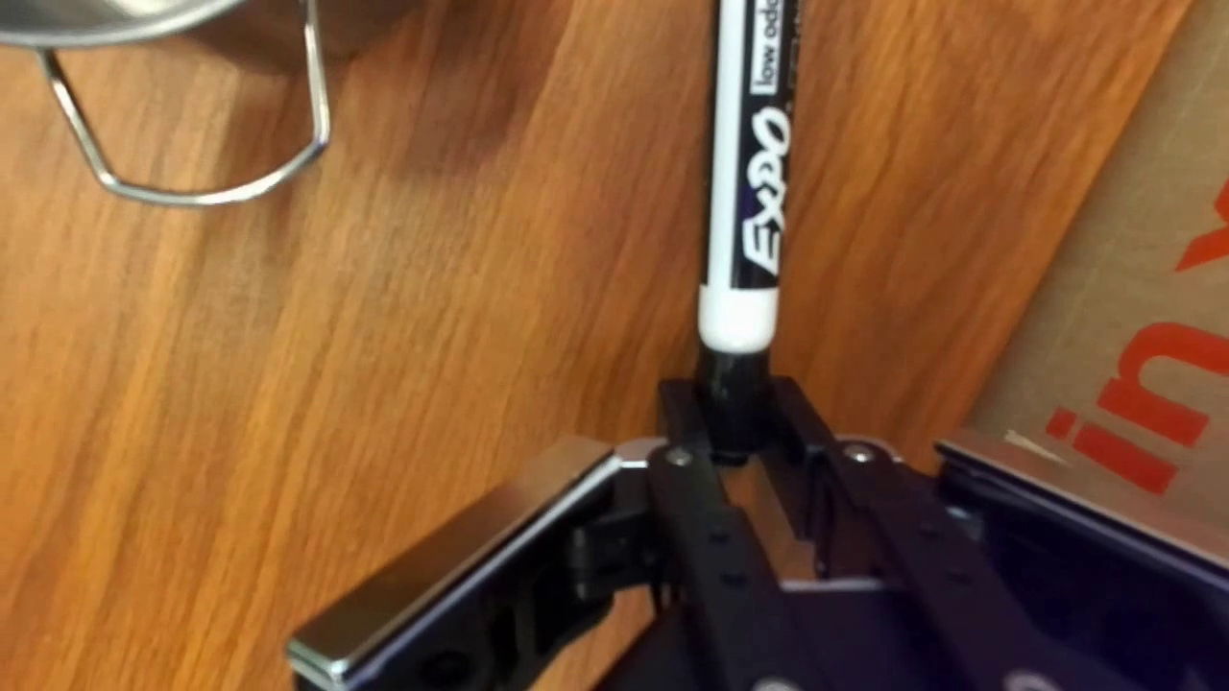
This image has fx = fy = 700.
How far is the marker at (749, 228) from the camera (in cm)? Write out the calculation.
Real span ≈ 1.5 cm
Opposite edges: (708, 226), (783, 230)
Apparent span = √((783 − 708)² + (230 − 226)²) = 75 px
Depth = focal length × real span / apparent span = 700 × 1.5 / 75 = 14.0 cm
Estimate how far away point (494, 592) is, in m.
0.10
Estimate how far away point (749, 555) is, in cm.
9.2
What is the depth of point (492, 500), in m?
0.12
